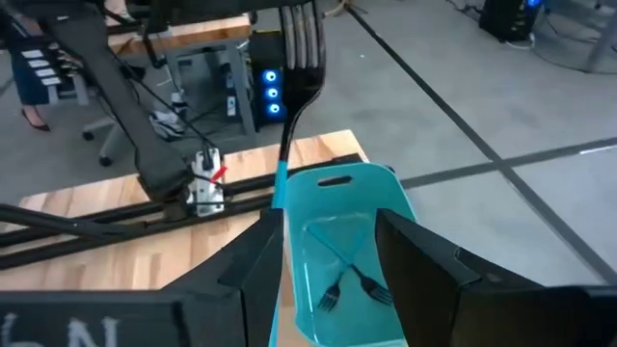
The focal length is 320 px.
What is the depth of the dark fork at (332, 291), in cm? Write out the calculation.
True span ≈ 6.9 cm
Endpoints: (324, 310), (343, 271)
Apparent span = √((343 − 324)² + (310 − 271)²) = 43 px
Distance from the camera = focal length × true span / apparent span = 320 × 6.9 / 43 = 51.3 cm
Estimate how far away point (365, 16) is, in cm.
366.2
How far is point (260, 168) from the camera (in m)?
0.712
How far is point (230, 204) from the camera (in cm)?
61.6
